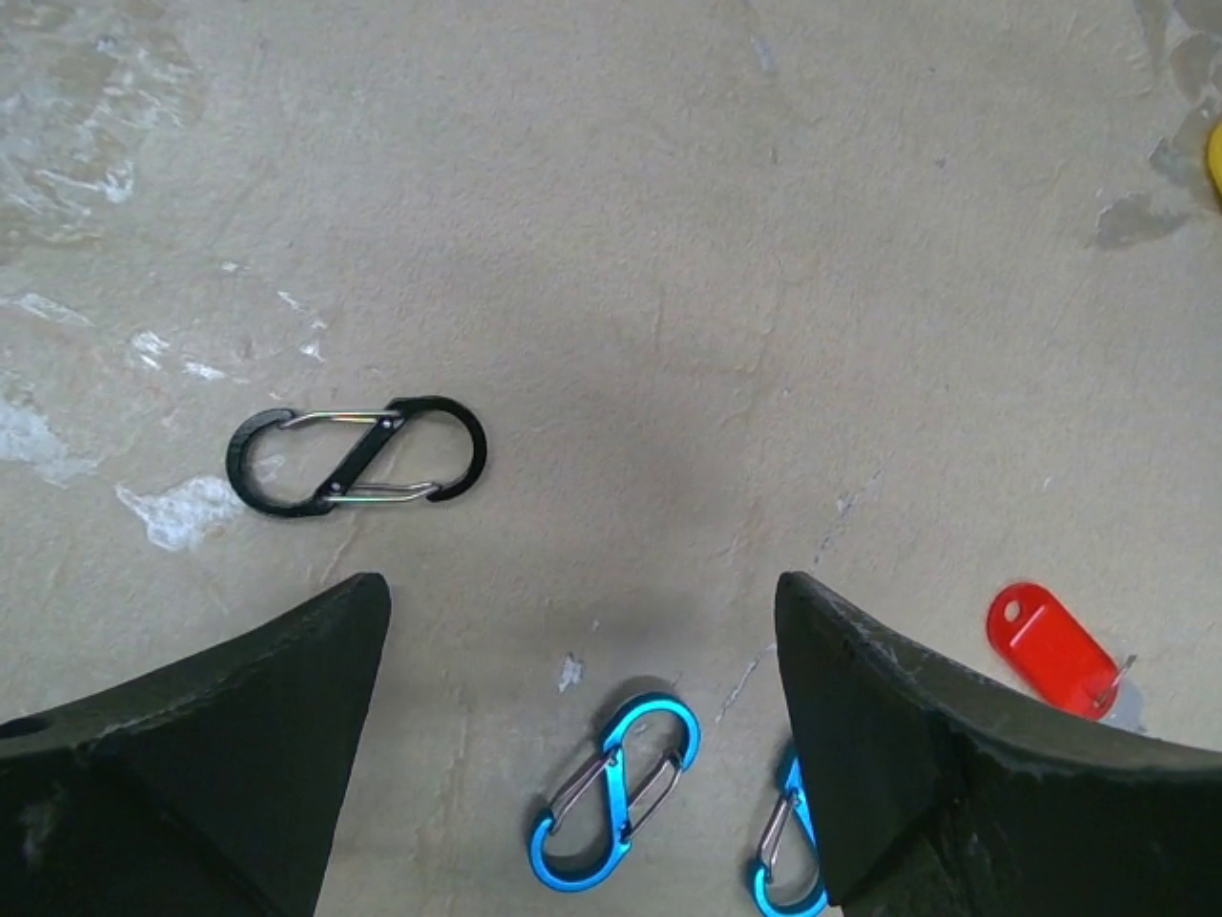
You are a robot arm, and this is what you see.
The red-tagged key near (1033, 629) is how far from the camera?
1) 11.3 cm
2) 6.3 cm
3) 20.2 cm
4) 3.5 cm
3

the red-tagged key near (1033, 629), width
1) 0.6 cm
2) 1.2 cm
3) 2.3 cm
3

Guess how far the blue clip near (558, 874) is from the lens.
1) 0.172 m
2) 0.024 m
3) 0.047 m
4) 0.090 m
1

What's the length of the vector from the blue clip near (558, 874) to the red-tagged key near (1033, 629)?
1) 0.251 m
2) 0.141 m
2

